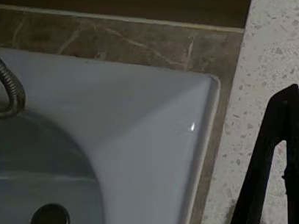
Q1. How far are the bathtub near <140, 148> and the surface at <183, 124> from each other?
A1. About 5.9 centimeters

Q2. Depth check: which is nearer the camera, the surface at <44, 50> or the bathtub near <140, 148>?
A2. The bathtub near <140, 148>

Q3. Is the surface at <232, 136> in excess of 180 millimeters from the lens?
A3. Yes

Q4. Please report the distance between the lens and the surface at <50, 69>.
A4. About 65.7 centimeters

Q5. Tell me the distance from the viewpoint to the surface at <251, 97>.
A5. About 31.3 centimeters

